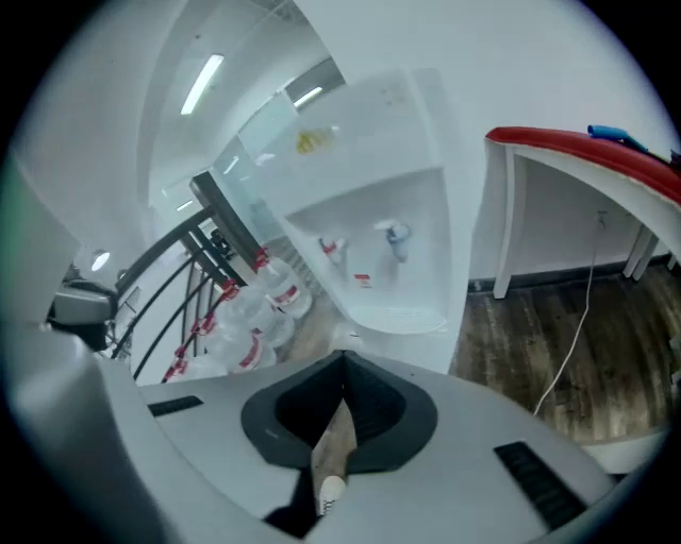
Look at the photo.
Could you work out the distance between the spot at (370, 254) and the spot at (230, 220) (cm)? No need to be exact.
about 131 centimetres
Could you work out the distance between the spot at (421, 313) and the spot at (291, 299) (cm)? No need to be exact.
about 96 centimetres
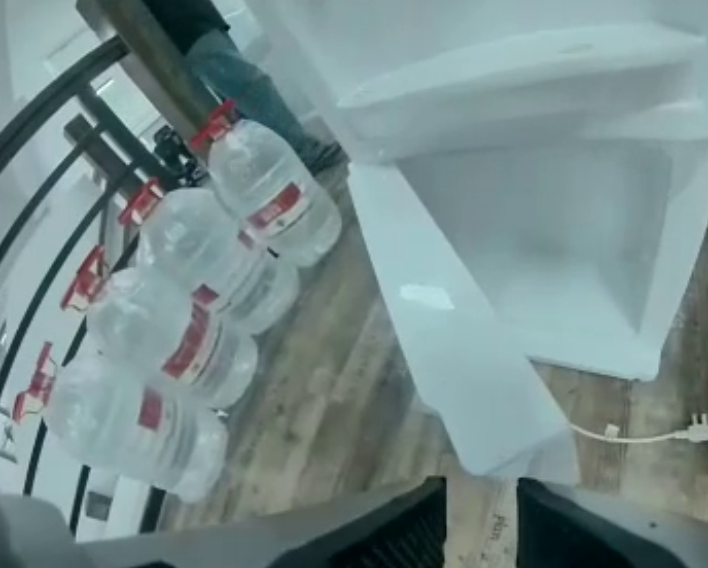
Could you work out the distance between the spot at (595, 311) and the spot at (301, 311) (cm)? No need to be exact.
about 80 centimetres
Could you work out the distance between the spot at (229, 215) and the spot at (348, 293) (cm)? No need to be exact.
about 43 centimetres
